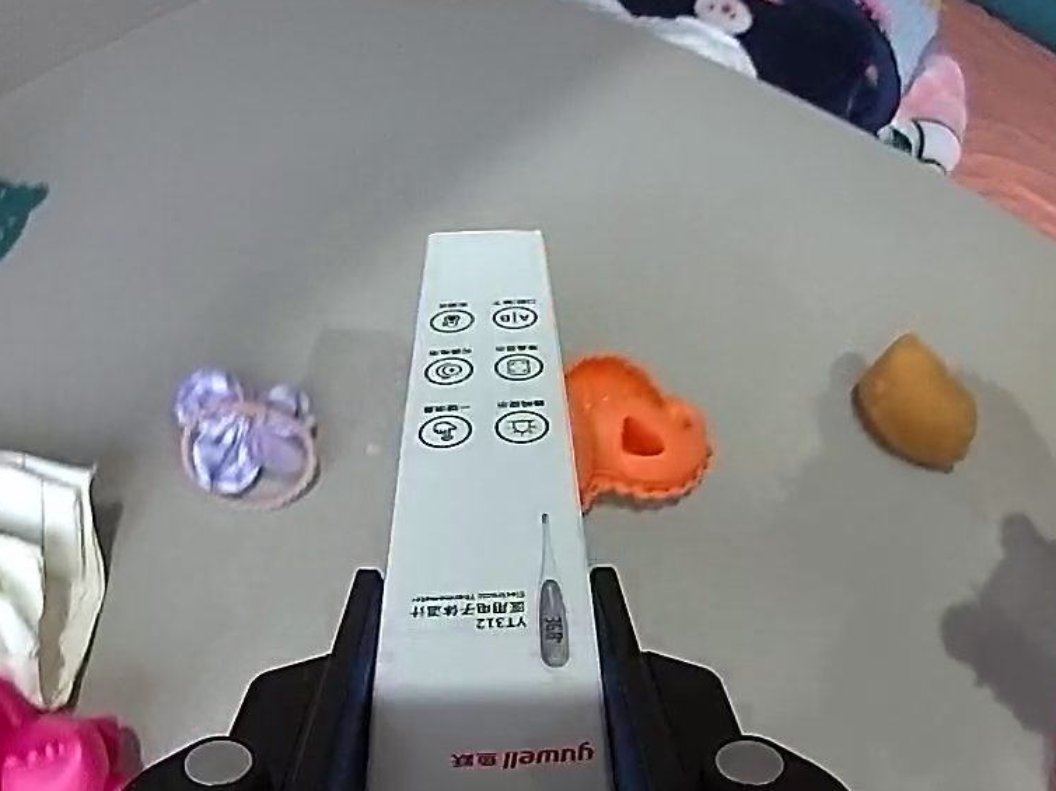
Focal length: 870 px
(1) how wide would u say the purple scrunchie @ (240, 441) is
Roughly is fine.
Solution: Approximately 0.04 meters.
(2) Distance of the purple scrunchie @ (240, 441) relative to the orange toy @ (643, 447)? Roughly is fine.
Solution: My estimate is 0.11 meters.
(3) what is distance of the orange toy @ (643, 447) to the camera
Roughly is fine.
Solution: I'd estimate 0.24 meters.
